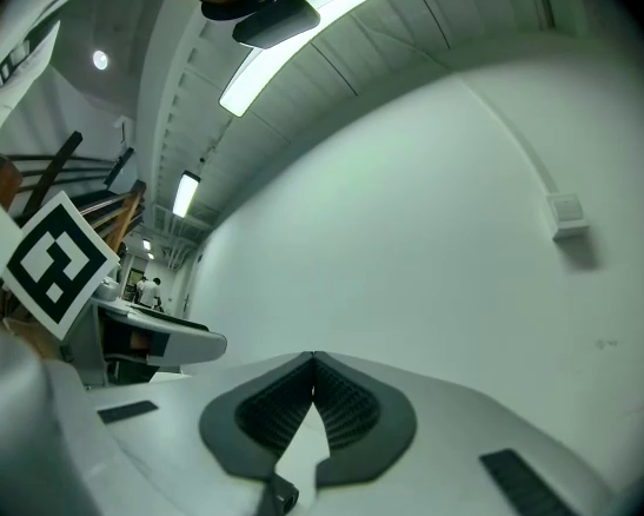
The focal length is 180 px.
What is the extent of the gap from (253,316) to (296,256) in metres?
0.392

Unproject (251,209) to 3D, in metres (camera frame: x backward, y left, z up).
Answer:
(-1.486, 0.623, 0.437)

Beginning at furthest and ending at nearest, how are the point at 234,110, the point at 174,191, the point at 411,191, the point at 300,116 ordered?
the point at 174,191
the point at 300,116
the point at 234,110
the point at 411,191

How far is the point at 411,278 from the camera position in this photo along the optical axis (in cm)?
42.3

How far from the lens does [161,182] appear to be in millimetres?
1996

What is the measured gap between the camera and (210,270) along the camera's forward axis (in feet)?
5.959

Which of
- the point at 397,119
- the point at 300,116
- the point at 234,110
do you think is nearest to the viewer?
the point at 397,119

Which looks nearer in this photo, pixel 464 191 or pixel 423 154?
pixel 464 191

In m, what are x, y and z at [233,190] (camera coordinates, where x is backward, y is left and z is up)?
(-2.168, 1.182, 0.921)

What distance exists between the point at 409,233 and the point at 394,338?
278 mm

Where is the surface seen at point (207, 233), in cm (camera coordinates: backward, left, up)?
(-282.0, 202.6, 43.8)

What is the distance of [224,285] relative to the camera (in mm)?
1312

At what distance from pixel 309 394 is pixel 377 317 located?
38.7 cm

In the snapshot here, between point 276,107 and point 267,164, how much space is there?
62.3 centimetres

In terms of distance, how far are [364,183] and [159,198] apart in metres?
3.537

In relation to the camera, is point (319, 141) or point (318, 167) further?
point (319, 141)

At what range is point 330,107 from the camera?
1167mm

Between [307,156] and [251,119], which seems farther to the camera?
[251,119]

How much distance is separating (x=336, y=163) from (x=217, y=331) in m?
1.342

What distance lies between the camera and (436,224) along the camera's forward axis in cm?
42.3

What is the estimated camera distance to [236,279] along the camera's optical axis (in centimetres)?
116.5

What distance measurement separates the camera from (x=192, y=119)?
120.5 cm

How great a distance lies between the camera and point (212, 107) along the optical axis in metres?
1.131
